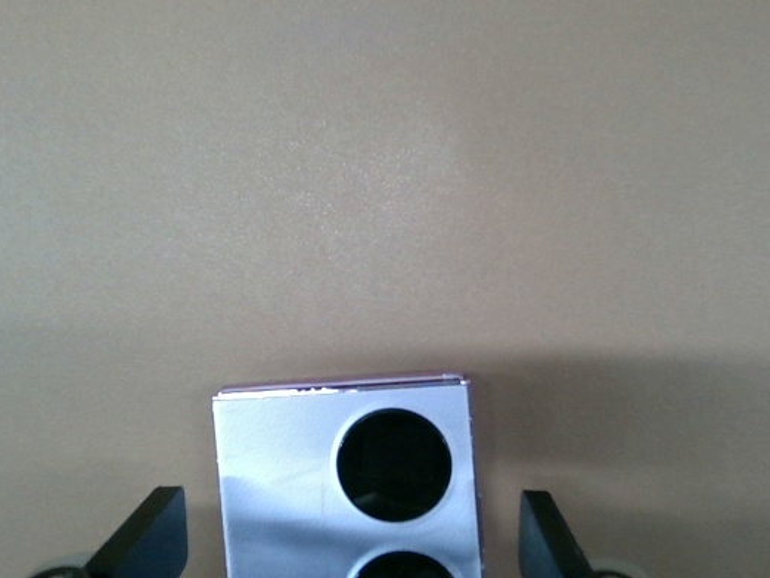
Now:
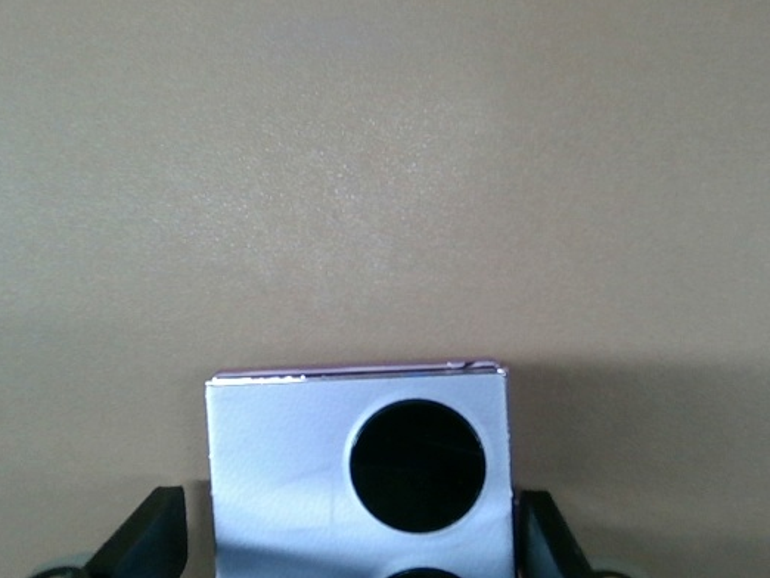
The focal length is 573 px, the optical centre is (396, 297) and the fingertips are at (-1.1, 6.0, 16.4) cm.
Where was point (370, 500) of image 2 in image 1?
[355, 495]
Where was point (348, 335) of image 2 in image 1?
[336, 351]
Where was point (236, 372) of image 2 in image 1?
[238, 387]
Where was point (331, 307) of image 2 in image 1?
[319, 328]
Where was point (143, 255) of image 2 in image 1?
[149, 273]
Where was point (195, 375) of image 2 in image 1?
[201, 385]
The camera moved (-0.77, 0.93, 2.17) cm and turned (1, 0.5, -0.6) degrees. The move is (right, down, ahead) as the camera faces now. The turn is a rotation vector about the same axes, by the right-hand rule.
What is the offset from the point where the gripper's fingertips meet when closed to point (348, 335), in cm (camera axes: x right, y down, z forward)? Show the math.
Match in image 1: (336, 351)
Lens distortion: small
Without the rotation = (336, 351) rotated by (-1, -0.5, 0.6) degrees = (330, 361)
Disparity in y = 361 - 335 = 26 px
Pixels from centre = 361 - 297 = 64 px
Depth = (focal length * move down - pixels from centre * move ahead) / disparity = (573 * 0.93 - 64 * 2.17) / 26 = (532.89 - 138.88) / 26 = 394.01 / 26 = 15.2 cm
Right of the camera = (x - centre x) * depth / focal length = (348 - 396) * 15.2 / 573 = -1.3 cm
Down from the camera = (y - centre y) * depth / focal length = (335 - 297) * 15.2 / 573 = 1.0 cm
Offset = (right, down, depth) - fingertips = (-1.3, 1.0, 15.2) - (-1.1, 6.0, 16.4) = (-0.2, -5.0, -1.2) cm
Between the fingers? no
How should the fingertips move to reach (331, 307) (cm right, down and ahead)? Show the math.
Match in image 1: (319, 328)
Lens distortion: small
Without the rotation = (319, 328) rotated by (-1, -0.5, 0.6) degrees = (313, 337)
Disparity in y = 337 - 307 = 30 px
Pixels from centre = 337 - 297 = 40 px
Depth = (focal length * move down - pixels from centre * move ahead) / disparity = (573 * 0.93 - 40 * 2.17) / 30 = (532.89 - 86.8) / 30 = 446.09 / 30 = 14.9 cm
Right of the camera = (x - centre x) * depth / focal length = (331 - 396) * 14.9 / 573 = -1.7 cm
Down from the camera = (y - centre y) * depth / focal length = (307 - 297) * 14.9 / 573 = 0.3 cm
Offset = (right, down, depth) - fingertips = (-1.7, 0.3, 14.9) - (-1.1, 6.0, 16.4) = (-0.6, -5.7, -1.5) cm
Between the fingers? no
